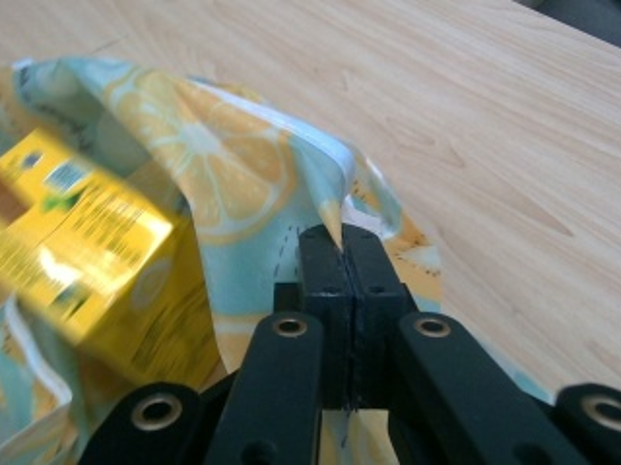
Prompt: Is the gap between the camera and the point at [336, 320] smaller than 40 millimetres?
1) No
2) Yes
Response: 1) No

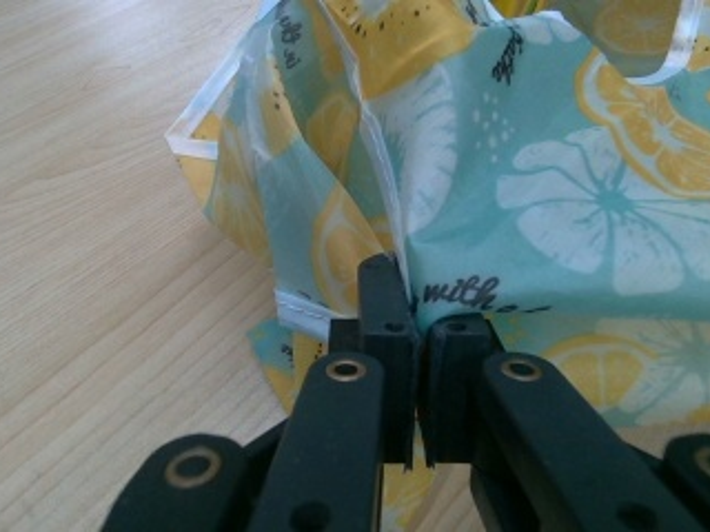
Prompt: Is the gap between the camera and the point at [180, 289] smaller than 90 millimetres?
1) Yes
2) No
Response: 2) No

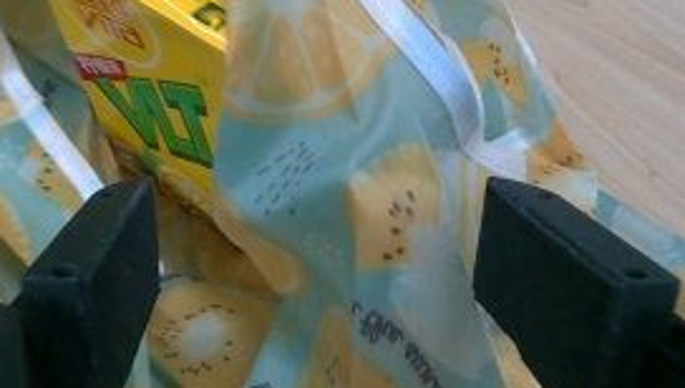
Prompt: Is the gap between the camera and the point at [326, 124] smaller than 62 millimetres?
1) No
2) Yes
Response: 1) No

